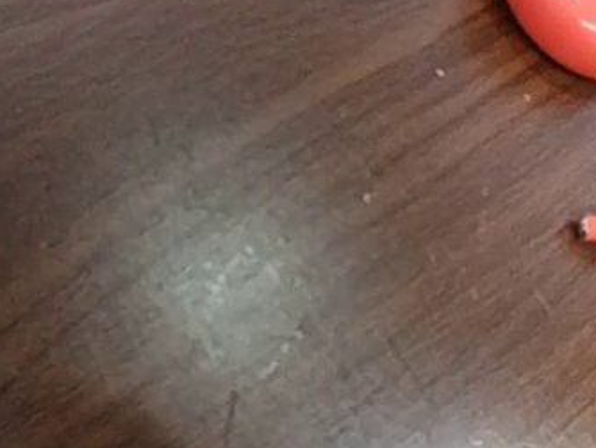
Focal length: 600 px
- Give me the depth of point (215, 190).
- About 0.108 m.
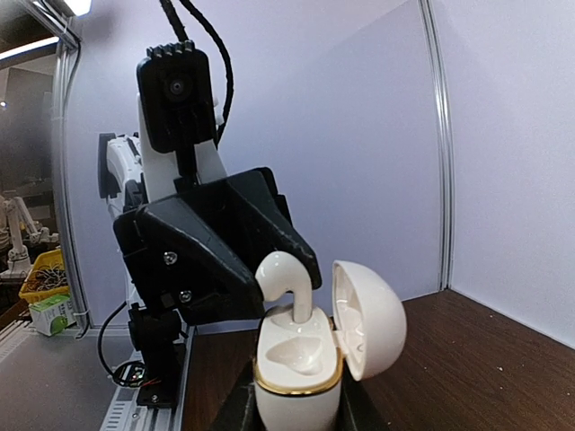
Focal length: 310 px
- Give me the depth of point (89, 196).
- About 0.606 m.
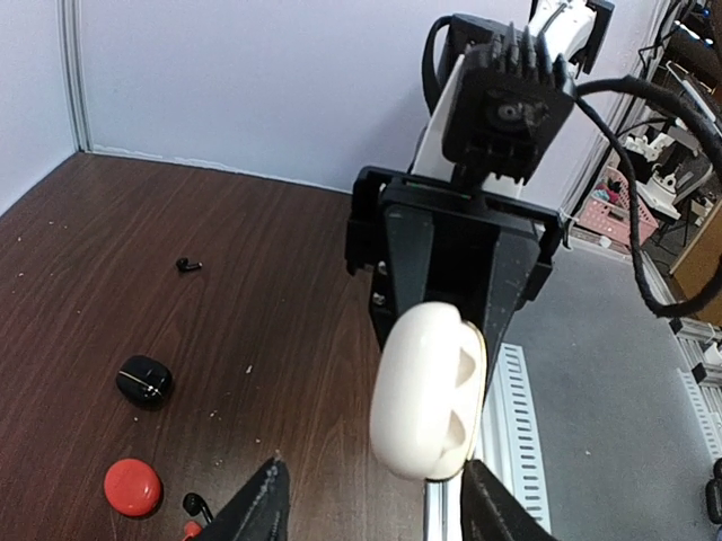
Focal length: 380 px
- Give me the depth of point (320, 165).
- About 0.658 m.
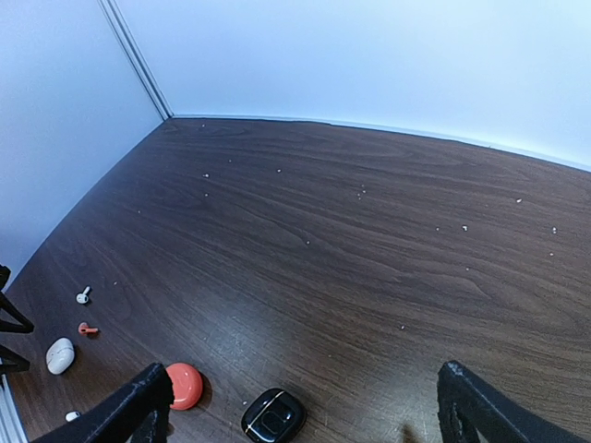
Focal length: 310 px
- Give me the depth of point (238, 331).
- About 0.308 m.
